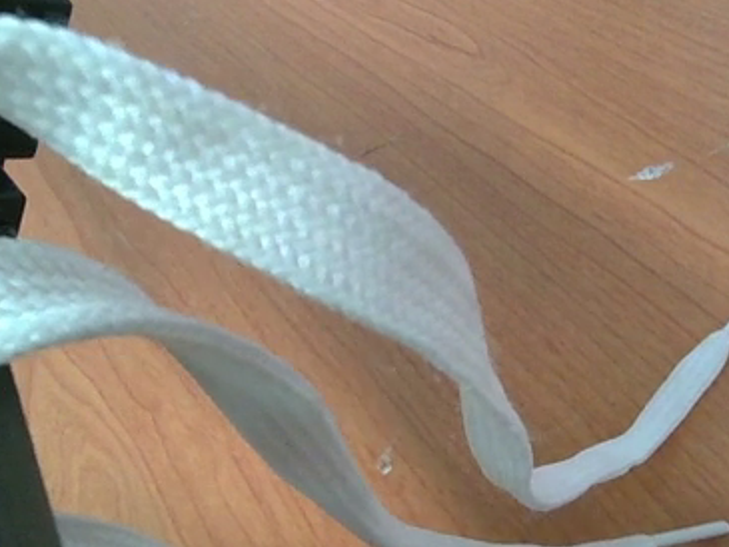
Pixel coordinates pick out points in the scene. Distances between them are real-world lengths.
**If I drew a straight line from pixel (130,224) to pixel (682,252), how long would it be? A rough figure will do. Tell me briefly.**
8 inches or so.

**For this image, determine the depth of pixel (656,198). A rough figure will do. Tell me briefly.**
9 inches or so.

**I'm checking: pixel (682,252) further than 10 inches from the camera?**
no

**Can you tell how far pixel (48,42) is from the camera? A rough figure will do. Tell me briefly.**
2 inches.

